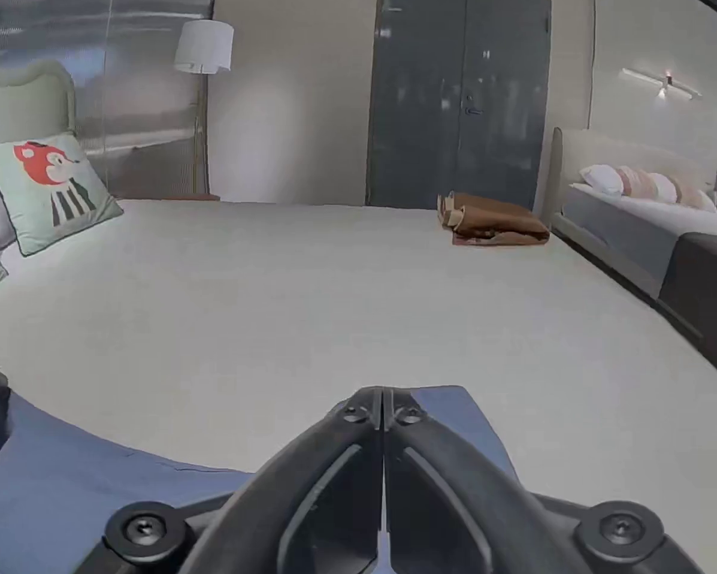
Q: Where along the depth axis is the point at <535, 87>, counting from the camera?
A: 2.16 meters
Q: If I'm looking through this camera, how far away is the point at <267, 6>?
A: 2.02 meters
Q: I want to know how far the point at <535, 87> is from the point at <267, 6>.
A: 2.29 meters
